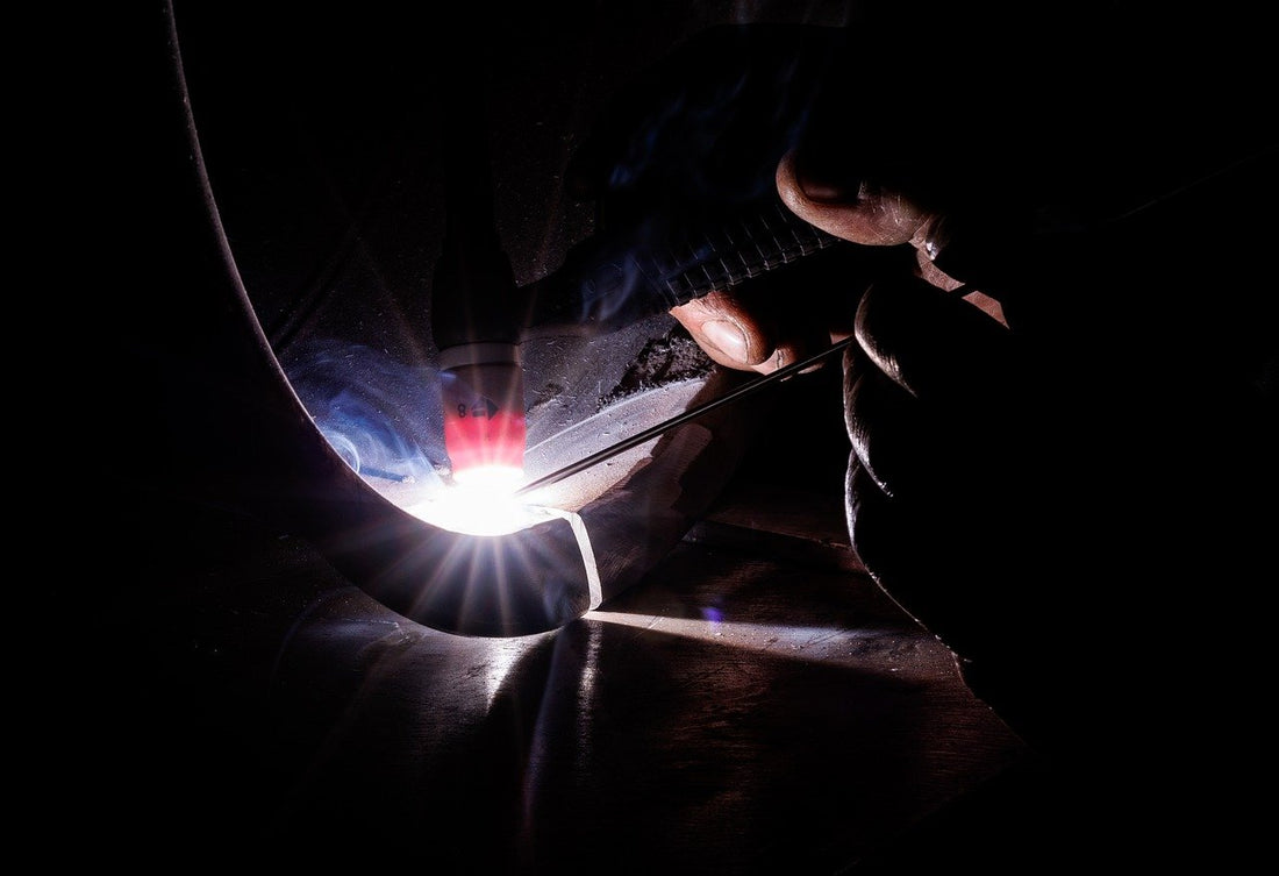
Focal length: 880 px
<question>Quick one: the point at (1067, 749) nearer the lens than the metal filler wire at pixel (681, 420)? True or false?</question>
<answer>True.</answer>
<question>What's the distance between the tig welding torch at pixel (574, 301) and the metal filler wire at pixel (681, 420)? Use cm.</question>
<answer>4</answer>
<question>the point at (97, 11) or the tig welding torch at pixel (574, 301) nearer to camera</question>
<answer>point at (97, 11)</answer>
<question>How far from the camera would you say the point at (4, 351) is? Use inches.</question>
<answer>7</answer>
